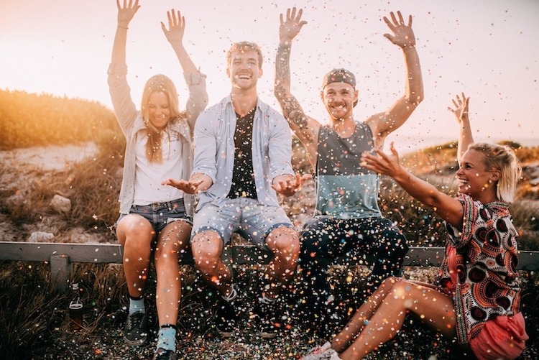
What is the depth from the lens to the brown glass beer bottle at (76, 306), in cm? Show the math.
Edges: (75, 282), (75, 330)
True size across the line of sight ~ 37.1 cm
Size in the image = 330 - 282 = 48 px
Focal length ~ 400 px
Distance from the camera = focal length * true size / size in the image = 400 * 37.1 / 48 = 309.2 cm
